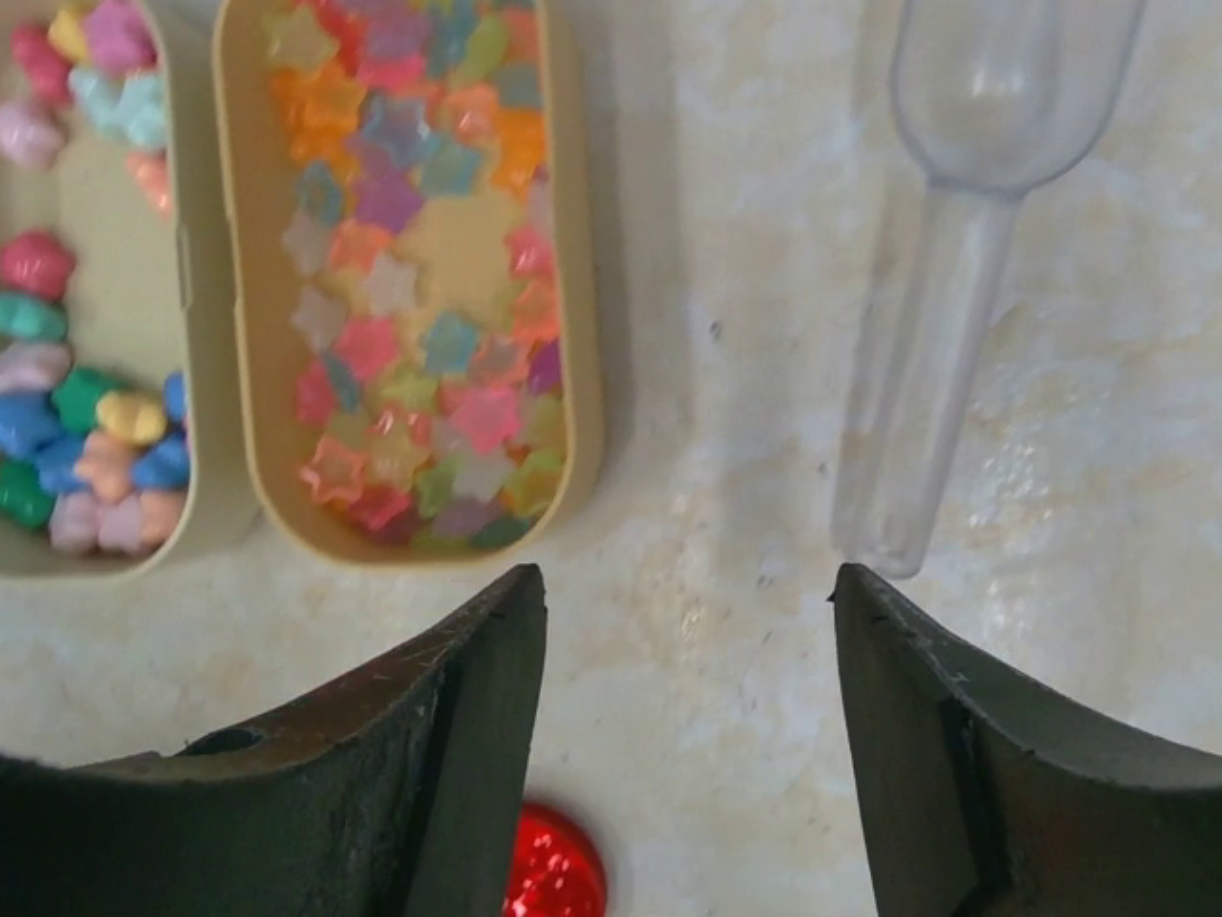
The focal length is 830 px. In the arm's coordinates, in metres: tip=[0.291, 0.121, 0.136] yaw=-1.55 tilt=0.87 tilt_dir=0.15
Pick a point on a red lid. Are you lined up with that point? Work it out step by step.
Red lid: at (558, 870)
Spot straight below the gripper: (752, 525)
Error right in the picture: about -0.062 m
Error up in the picture: about -0.115 m
Picture right, in the arm's axes = (cos(yaw), sin(yaw)) = (cos(-1.55), sin(-1.55)) = (0.021, -1.000)
Picture up, in the arm's axes = (-sin(yaw), cos(yaw)) = (1.000, 0.021)
Move = error right * picture right + error up * picture up = -0.062 * (0.021, -1.000) + (-0.115) * (1.000, 0.021) = (-0.116, 0.060) m
Goal = tip + move = (0.291, 0.121) + (-0.116, 0.060) = (0.175, 0.181) m
Length of the move = sqrt((-0.116)^2 + 0.060^2) = 0.131 m
Lined up (within 0.02 m)? 0.131 >= 0.02, so no
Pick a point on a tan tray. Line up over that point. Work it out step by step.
Tan tray: at (457, 243)
Spot straight below the gripper: (752, 525)
Error right in the picture: about -0.097 m
Error up in the picture: about 0.092 m
Picture right, in the arm's axes = (cos(yaw), sin(yaw)) = (cos(-1.55), sin(-1.55)) = (0.021, -1.000)
Picture up, in the arm's axes = (-sin(yaw), cos(yaw)) = (1.000, 0.021)
Move = error right * picture right + error up * picture up = -0.097 * (0.021, -1.000) + 0.092 * (1.000, 0.021) = (0.090, 0.099) m
Goal = tip + move = (0.291, 0.121) + (0.090, 0.099) = (0.381, 0.220) m
Length of the move = sqrt(0.090^2 + 0.099^2) = 0.134 m
Lined up already (within 0.02 m)? 0.134 >= 0.02, so no
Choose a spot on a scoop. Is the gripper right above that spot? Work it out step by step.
Scoop: at (1007, 65)
Spot straight below the gripper: (752, 525)
Error right in the picture: about 0.078 m
Error up in the picture: about 0.143 m
Picture right, in the arm's axes = (cos(yaw), sin(yaw)) = (cos(-1.55), sin(-1.55)) = (0.021, -1.000)
Picture up, in the arm's axes = (-sin(yaw), cos(yaw)) = (1.000, 0.021)
Move = error right * picture right + error up * picture up = 0.078 * (0.021, -1.000) + 0.143 * (1.000, 0.021) = (0.145, -0.075) m
Goal = tip + move = (0.291, 0.121) + (0.145, -0.075) = (0.436, 0.046) m
Length of the move = sqrt(0.145^2 + (-0.075)^2) = 0.163 m
Lined up (within 0.02 m)? 0.163 >= 0.02, so no
